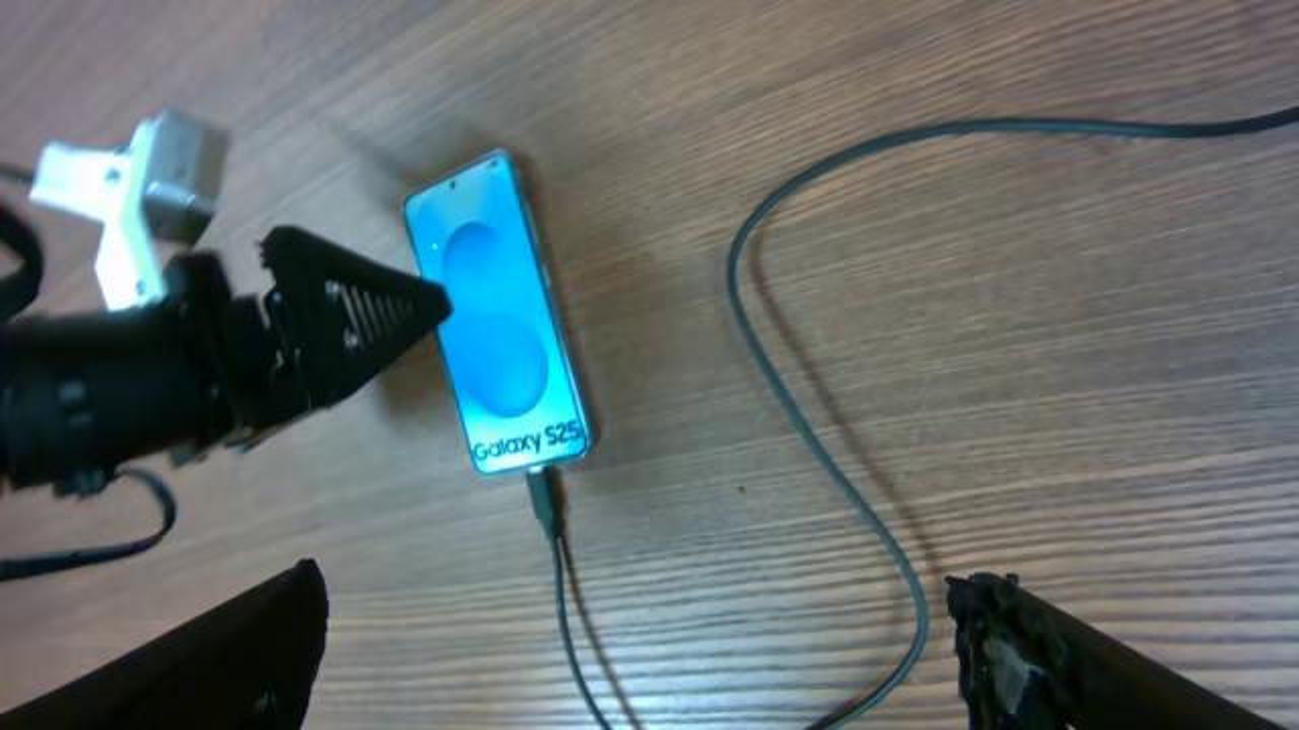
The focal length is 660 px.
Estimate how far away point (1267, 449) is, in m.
0.212
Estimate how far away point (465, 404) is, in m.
0.325
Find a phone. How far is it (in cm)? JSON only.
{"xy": [512, 376], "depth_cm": 31.2}
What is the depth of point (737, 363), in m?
0.278
